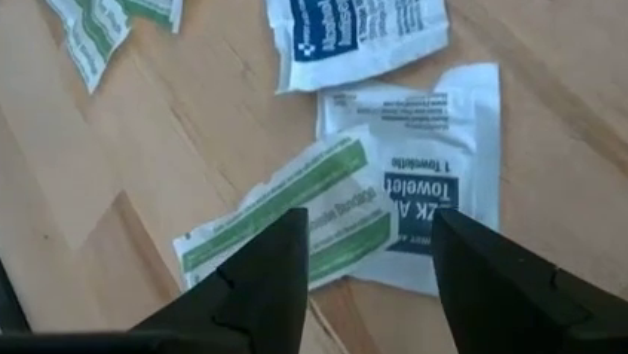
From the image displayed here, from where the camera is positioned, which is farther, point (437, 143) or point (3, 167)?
point (3, 167)

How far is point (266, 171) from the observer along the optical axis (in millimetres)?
148

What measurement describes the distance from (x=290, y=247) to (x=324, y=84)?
0.191ft

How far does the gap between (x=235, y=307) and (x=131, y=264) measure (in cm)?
13.6

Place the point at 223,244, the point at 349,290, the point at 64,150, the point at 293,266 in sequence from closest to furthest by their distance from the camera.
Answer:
the point at 293,266 → the point at 349,290 → the point at 223,244 → the point at 64,150

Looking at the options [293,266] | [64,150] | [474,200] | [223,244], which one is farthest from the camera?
[64,150]

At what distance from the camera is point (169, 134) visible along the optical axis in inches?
6.67

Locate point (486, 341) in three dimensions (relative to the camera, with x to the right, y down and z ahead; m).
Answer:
(0.028, 0.027, 0.079)

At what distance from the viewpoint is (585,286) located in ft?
0.224

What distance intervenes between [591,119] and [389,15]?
53 mm

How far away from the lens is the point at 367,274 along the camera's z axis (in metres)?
0.129

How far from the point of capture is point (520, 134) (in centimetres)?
10.7

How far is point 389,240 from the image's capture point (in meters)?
0.125

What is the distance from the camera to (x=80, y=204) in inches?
7.91

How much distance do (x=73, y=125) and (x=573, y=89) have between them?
7.24 inches

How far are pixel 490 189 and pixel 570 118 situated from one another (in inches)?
0.91

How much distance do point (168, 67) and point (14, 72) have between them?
103 mm

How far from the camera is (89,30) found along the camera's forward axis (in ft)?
0.618

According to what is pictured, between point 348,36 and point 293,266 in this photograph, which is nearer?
point 293,266

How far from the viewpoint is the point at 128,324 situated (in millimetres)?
190

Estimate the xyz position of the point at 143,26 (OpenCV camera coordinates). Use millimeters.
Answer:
(-62, -55, 173)

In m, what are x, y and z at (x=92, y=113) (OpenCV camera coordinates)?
(-0.088, -0.025, 0.192)

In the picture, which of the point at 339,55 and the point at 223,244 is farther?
the point at 223,244
